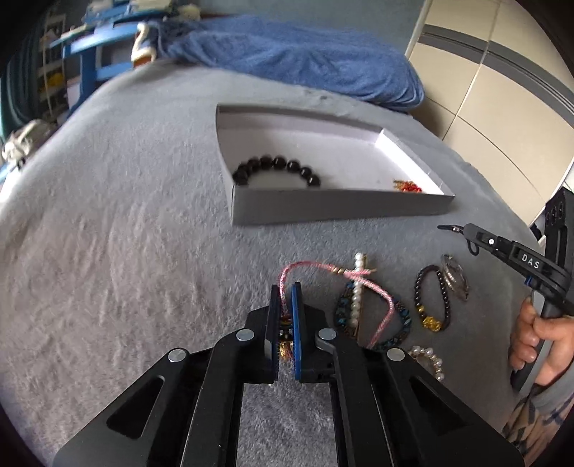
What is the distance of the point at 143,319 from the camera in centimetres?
9.8

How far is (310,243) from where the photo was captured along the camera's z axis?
0.167m

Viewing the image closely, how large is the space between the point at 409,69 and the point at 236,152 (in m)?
1.179

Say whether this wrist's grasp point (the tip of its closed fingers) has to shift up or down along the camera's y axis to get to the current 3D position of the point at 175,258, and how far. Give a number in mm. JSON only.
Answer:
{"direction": "up", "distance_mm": 21}

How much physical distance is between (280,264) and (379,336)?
3.28 inches

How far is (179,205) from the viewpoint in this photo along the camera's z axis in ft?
0.528

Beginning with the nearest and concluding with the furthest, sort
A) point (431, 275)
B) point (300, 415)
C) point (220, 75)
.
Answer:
point (300, 415) → point (431, 275) → point (220, 75)

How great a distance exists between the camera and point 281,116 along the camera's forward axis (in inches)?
11.09

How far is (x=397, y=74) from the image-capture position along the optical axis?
0.747 m

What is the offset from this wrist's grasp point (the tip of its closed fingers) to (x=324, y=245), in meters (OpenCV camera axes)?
(0.029, -0.028, 0.038)

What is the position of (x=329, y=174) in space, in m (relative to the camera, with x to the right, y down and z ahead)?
(0.048, -0.071, 0.242)

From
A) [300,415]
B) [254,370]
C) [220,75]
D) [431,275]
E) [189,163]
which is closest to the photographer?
[254,370]

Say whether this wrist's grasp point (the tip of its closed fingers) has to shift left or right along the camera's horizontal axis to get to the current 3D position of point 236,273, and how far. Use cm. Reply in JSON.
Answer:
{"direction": "left", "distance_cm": 3.1}

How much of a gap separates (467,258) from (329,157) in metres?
0.226

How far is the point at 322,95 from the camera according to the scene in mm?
644

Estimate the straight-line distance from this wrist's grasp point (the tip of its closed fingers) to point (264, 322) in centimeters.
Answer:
4.4

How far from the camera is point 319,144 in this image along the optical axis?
0.963 ft

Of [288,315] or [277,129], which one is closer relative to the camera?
[288,315]

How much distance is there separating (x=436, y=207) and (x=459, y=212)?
0.124 m

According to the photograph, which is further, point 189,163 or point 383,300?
point 189,163

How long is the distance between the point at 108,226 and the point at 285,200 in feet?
0.456

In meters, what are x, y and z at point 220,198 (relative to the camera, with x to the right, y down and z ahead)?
(-0.056, -0.032, 0.176)

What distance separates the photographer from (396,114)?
83.7 centimetres

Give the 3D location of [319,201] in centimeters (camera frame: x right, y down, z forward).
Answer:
(2.4, -2.7, 16.1)

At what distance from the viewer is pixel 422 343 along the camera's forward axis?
12.7 cm

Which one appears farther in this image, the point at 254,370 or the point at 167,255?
the point at 167,255

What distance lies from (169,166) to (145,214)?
2.72 inches
